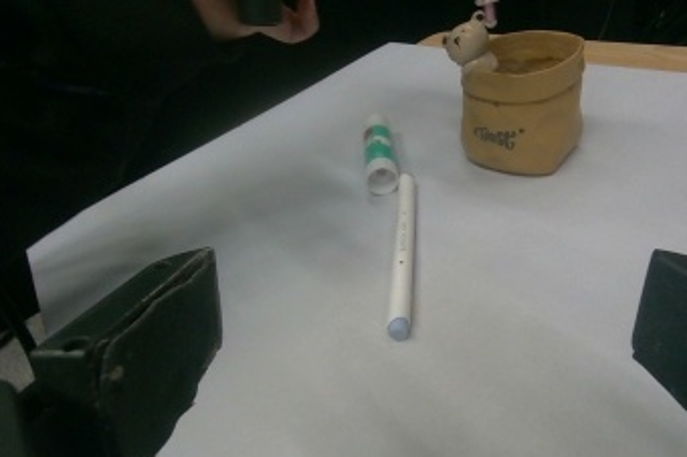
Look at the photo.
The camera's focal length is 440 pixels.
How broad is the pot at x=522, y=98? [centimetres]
Roughly 7.3 cm.
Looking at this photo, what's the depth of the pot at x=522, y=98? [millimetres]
Roughly 271 mm.
